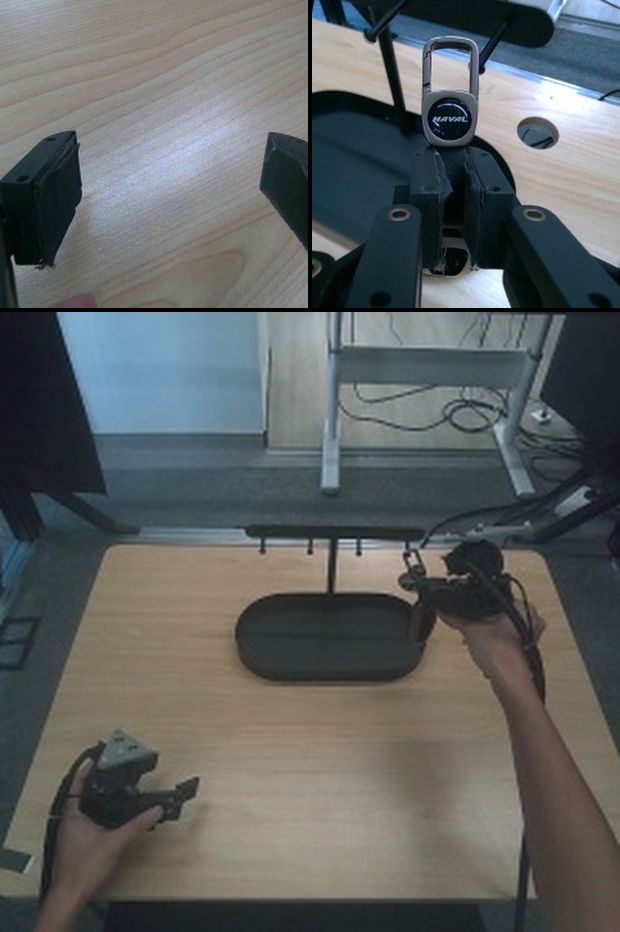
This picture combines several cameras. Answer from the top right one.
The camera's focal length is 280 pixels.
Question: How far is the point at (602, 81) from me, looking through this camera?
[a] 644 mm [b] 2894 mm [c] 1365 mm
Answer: [c] 1365 mm

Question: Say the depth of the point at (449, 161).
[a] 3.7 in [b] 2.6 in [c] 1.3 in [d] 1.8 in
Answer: [a] 3.7 in

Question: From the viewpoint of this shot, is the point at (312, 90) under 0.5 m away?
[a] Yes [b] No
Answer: [a] Yes

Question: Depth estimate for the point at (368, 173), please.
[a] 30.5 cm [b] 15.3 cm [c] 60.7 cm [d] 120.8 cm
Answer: [a] 30.5 cm

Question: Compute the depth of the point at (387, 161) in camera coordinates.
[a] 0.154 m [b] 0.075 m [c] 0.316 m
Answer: [c] 0.316 m

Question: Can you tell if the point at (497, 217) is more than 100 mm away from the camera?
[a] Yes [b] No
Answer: [b] No

